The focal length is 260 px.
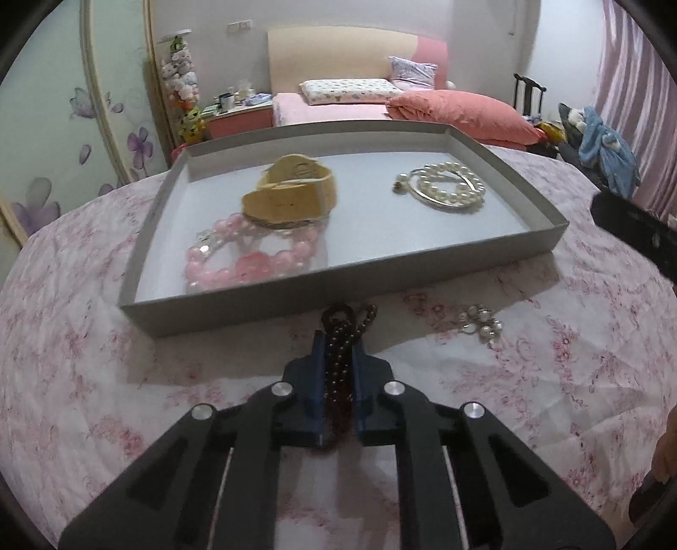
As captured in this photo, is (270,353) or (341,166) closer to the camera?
(270,353)

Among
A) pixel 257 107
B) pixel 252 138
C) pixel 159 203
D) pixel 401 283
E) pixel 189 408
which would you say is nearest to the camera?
pixel 189 408

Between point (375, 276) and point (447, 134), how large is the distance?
10.86 inches

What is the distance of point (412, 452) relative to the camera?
5.2 centimetres

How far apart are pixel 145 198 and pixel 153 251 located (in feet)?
0.462

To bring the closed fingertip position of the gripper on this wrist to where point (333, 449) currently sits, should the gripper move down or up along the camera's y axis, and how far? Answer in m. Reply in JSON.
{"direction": "down", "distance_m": 0.043}

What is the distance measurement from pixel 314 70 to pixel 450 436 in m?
2.173

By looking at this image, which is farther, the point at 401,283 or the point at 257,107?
the point at 257,107

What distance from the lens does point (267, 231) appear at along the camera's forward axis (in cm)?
17.5

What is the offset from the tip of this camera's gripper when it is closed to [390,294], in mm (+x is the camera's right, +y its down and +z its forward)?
(31, -24, 21)

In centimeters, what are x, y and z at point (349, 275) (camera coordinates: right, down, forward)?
(0.5, -0.1, 12.3)

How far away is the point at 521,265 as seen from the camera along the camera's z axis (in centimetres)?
17.0

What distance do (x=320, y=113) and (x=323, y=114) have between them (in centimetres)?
2.4

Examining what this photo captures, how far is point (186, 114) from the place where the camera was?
139.4 centimetres

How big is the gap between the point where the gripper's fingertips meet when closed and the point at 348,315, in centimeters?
1.7

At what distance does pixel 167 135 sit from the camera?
1517 mm

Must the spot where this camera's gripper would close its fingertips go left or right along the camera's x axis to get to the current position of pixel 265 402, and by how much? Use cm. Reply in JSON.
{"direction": "left", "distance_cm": 2.2}

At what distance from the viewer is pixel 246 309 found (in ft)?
0.410

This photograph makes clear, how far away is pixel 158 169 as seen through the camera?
4.698 ft

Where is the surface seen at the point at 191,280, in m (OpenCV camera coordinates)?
(-0.093, 0.003, 0.146)

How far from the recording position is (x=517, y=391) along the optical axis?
0.110m

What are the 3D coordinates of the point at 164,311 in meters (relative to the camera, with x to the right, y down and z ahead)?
(-0.088, 0.018, 0.109)

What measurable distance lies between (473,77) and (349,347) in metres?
2.923

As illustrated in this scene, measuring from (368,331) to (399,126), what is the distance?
0.259 m

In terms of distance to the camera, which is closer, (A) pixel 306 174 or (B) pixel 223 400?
(B) pixel 223 400

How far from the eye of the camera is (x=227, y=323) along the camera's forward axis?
0.132 m

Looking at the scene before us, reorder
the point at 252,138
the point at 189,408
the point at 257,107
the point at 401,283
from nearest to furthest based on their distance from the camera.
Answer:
1. the point at 189,408
2. the point at 401,283
3. the point at 252,138
4. the point at 257,107
